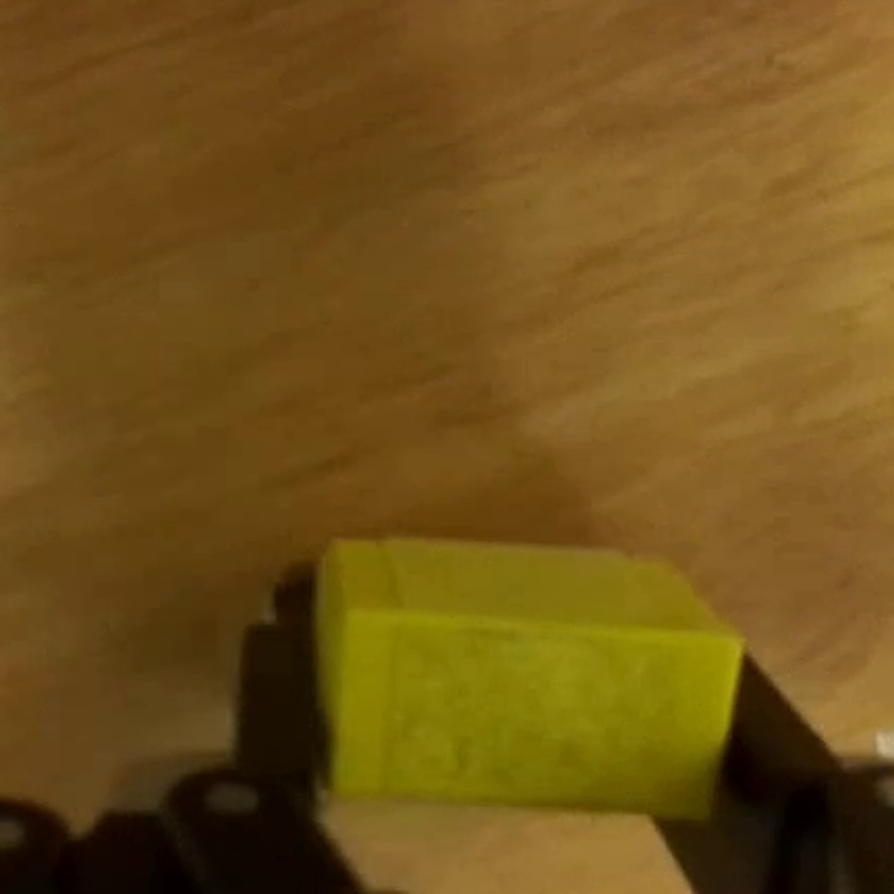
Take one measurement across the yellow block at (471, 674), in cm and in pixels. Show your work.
True size ≈ 3.9 cm
Endpoints: (318, 665), (736, 691)
Size in the image = √((736 - 318)² + (691 - 665)²) = 419 px
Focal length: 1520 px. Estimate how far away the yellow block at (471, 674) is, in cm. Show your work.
Depth = focal length · true size / size in the image = 1520 · 3.9 / 419 = 14.1 cm
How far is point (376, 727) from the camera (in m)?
0.141
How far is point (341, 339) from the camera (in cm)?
16.8
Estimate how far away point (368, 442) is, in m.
0.172
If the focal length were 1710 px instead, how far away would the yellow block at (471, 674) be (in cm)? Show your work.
Depth = focal length · true size / size in the image = 1710 · 3.9 / 419 = 15.9 cm
